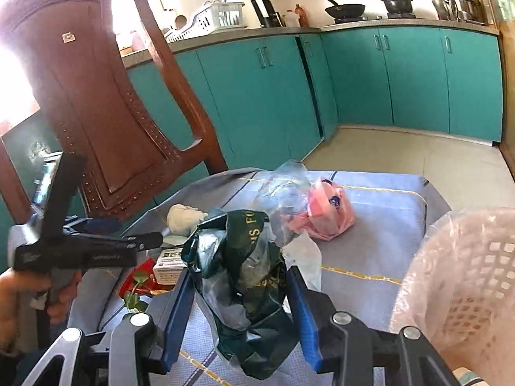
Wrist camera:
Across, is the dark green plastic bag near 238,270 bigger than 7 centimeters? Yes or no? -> no
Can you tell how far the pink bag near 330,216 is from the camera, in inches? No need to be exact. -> Approximately 10 inches.
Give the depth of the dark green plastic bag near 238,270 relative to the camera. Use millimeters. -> Around 98 millimeters.
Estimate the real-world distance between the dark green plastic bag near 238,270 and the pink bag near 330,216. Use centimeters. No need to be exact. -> 18 centimeters or so.
